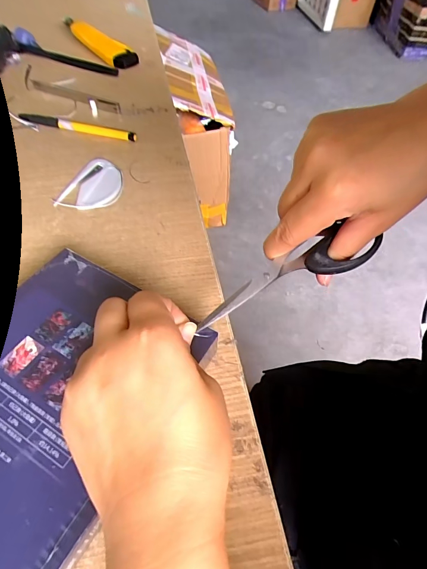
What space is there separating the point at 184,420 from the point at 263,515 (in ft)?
0.29

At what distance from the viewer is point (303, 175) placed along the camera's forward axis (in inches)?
7.48

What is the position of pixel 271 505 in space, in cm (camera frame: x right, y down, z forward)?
(3.1, 11.7, 18.3)

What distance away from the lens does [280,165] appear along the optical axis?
1.62 metres

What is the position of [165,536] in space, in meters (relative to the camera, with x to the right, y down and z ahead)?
(-0.016, 0.083, 0.114)

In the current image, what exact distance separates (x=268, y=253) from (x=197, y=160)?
94.7cm

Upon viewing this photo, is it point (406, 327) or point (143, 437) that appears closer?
point (143, 437)

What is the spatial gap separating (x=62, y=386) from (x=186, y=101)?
978 millimetres

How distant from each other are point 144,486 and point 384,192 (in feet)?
0.57

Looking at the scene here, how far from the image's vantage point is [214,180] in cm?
115.1

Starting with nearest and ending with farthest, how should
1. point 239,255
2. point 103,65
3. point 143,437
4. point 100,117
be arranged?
point 143,437
point 100,117
point 103,65
point 239,255

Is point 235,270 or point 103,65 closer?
point 103,65

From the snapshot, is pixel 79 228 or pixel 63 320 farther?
pixel 79 228

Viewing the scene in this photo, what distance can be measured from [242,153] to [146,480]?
1.69 m

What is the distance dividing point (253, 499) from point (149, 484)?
85 millimetres

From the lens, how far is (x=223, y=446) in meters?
0.14

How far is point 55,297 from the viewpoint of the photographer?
226mm

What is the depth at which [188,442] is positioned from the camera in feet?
0.43

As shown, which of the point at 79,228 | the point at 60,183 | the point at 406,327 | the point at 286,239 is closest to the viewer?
the point at 286,239

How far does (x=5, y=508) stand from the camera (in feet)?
0.52

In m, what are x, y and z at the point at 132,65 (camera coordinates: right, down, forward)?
(-0.113, -0.304, 0.481)

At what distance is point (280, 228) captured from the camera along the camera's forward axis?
0.674 ft

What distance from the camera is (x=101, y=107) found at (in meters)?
0.41
